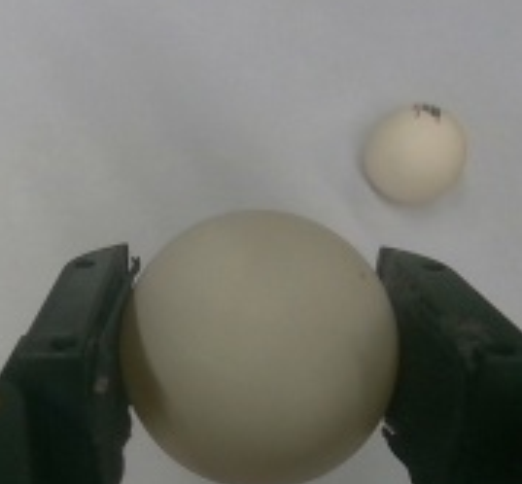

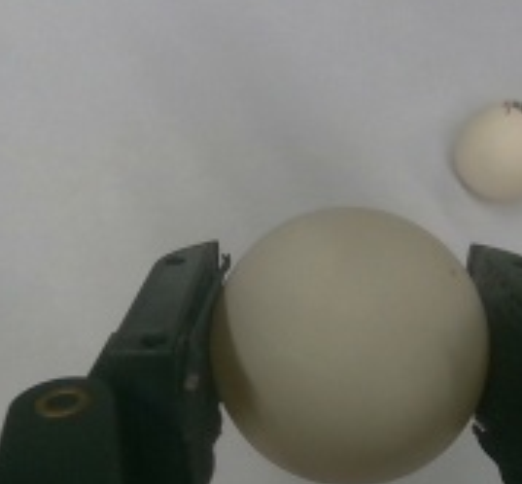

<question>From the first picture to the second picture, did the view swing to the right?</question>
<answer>No.</answer>
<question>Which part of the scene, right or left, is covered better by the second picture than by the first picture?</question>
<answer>Left.</answer>
